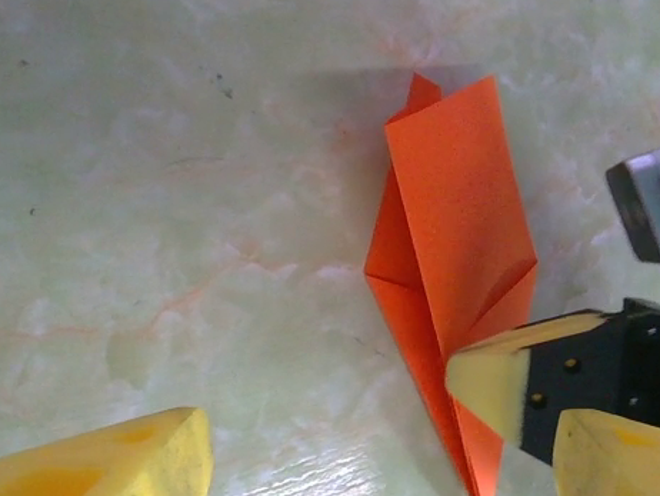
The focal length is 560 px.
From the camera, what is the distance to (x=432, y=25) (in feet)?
0.87

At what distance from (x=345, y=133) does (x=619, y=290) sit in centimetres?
20.4

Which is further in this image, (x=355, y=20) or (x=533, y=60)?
(x=533, y=60)

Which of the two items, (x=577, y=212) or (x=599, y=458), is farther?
(x=577, y=212)

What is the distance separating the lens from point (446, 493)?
25.9cm

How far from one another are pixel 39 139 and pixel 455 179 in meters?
0.16

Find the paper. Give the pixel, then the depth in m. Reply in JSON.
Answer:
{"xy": [450, 213], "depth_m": 0.241}

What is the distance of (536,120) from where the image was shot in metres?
0.30

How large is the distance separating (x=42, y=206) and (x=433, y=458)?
0.19m

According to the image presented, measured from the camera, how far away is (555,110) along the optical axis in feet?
1.00

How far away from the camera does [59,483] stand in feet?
0.25

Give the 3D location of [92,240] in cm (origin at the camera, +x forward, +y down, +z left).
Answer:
(19.3, -0.3, 7.9)

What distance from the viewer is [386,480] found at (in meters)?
0.24

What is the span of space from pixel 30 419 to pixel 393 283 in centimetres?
14.1

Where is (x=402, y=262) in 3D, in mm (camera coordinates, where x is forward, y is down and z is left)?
(248, 6, -32)

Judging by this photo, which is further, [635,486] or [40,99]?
[40,99]

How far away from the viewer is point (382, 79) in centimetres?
24.9

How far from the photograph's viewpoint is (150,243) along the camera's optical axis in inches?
7.92
